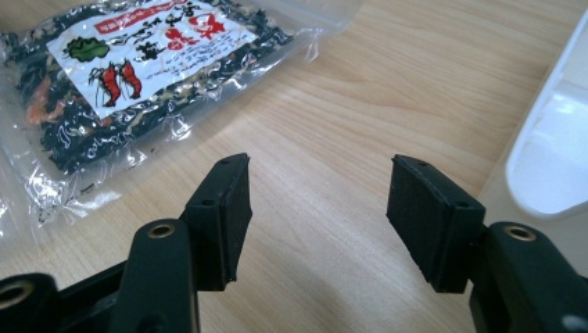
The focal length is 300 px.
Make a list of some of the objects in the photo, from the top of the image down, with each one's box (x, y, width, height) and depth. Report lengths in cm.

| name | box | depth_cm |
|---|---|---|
| clear plastic food package | [0, 0, 362, 246] | 18.3 |
| white plastic tray | [506, 15, 82, 204] | 17.9 |

